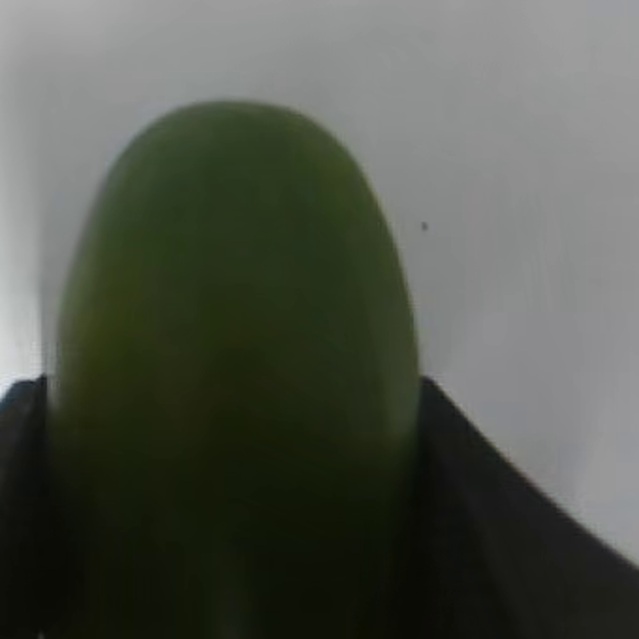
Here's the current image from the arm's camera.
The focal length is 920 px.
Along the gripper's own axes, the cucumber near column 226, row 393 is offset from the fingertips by 0.0 centimeters right, 2.5 centimeters up and 2.7 centimeters back.
